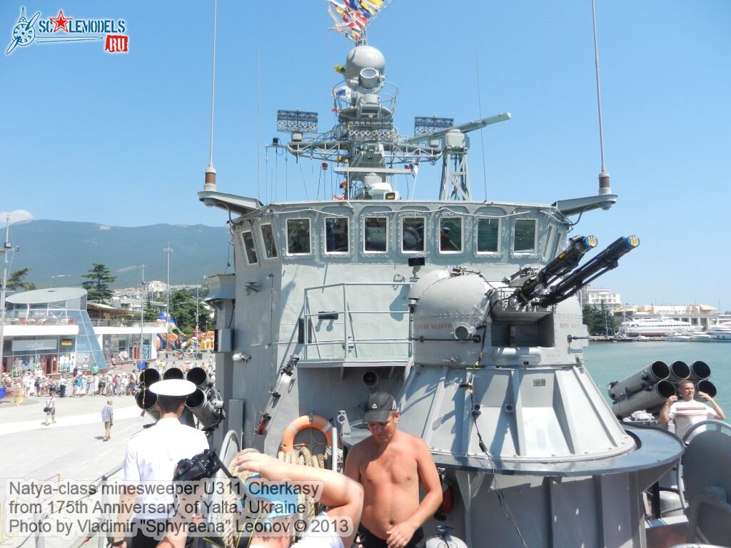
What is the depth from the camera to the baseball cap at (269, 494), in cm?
173.0
